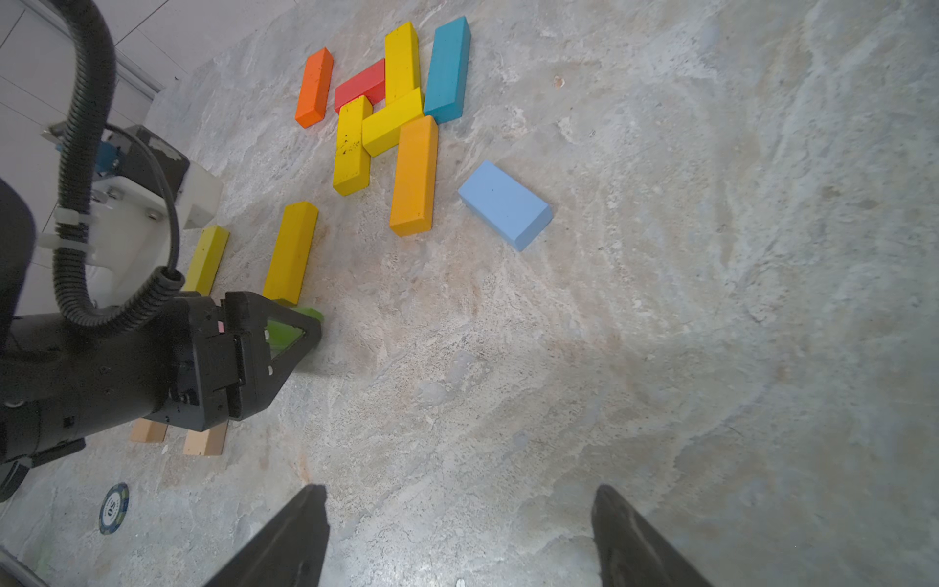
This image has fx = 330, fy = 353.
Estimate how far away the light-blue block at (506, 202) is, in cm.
19.8
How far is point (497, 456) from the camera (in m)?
0.18
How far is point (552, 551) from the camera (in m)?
0.16
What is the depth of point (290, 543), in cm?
7.4
